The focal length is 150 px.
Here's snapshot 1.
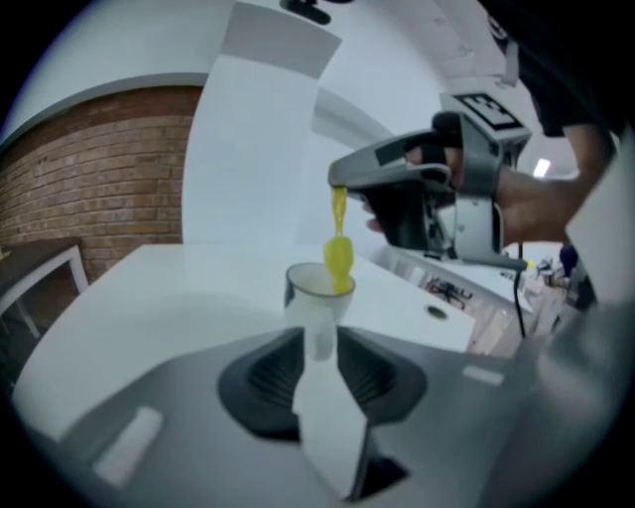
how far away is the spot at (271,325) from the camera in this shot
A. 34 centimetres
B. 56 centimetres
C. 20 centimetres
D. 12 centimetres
C

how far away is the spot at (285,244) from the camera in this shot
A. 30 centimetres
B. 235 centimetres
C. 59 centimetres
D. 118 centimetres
C

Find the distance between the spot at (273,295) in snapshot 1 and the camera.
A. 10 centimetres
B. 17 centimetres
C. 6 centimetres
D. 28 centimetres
D

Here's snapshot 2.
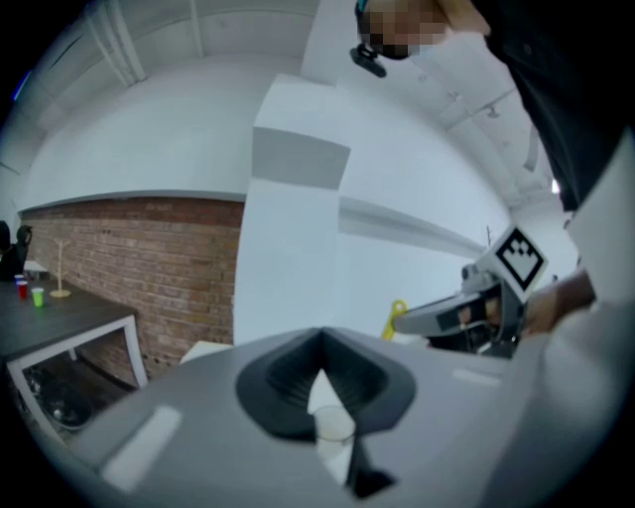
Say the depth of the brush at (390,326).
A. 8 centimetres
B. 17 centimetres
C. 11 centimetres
B

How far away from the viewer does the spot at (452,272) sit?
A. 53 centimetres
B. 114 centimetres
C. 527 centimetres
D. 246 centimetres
B

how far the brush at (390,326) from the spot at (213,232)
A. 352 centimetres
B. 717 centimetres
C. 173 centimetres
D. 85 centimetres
D

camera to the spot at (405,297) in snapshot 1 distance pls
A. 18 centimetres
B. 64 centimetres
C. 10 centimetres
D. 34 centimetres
D

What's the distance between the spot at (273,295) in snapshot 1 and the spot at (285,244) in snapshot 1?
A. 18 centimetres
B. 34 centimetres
B

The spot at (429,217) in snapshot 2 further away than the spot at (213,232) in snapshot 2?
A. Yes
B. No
A

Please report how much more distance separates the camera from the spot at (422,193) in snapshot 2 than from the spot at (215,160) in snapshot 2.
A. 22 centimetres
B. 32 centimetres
B

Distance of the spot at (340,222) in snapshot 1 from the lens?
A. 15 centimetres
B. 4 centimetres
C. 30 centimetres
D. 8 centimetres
A

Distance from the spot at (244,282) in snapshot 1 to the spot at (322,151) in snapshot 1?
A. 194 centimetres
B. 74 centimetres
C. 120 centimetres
B

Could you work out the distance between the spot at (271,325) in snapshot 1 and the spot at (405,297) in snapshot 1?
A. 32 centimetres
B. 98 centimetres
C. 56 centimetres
A

